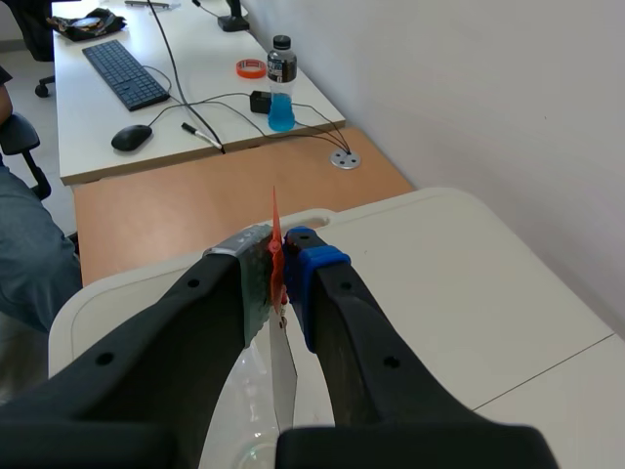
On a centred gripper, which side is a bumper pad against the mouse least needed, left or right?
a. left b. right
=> b
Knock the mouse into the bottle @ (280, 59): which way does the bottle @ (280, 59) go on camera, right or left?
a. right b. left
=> a
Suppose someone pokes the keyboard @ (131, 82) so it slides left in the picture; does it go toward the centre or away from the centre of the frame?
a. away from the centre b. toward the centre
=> a
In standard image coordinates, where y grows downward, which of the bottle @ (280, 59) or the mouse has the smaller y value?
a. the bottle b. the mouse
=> a
